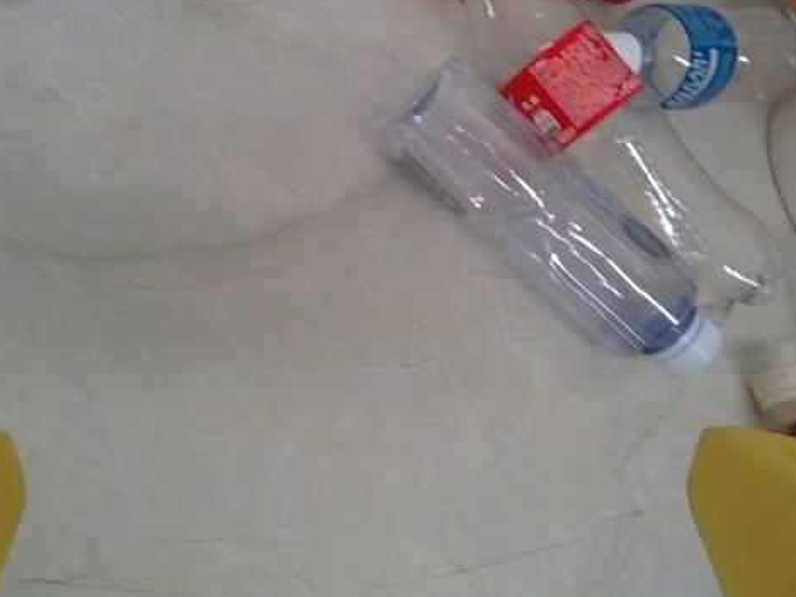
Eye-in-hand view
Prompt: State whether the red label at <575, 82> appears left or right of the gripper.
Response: right

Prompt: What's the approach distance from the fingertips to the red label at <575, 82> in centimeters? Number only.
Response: 25.4

